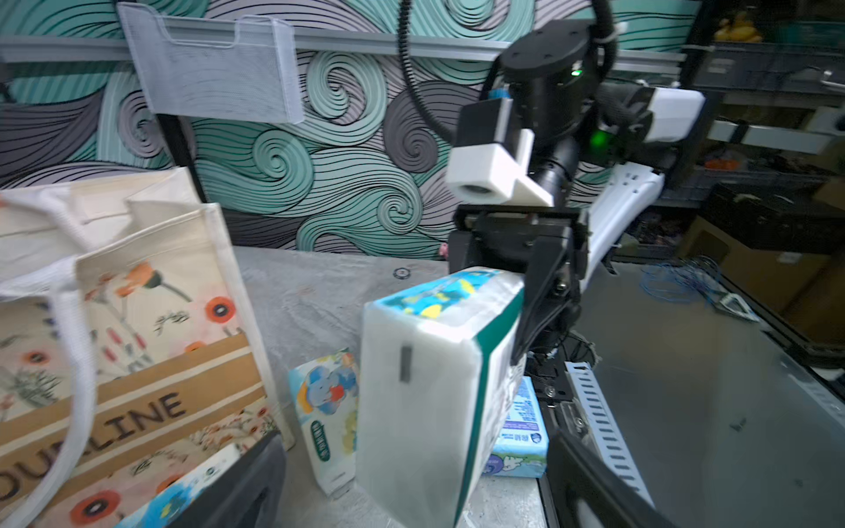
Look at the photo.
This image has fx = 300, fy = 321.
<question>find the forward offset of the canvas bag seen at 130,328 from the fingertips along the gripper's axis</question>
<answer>13.0 cm</answer>
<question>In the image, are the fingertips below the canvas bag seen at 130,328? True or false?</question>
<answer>true</answer>
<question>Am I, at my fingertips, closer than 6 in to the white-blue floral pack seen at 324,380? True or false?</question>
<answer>false</answer>
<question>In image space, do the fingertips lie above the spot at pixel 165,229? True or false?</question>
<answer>false</answer>
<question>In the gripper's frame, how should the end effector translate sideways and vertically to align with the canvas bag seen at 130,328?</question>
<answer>left 23.0 cm and down 5.9 cm</answer>
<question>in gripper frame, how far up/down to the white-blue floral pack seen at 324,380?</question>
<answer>down 20.6 cm</answer>
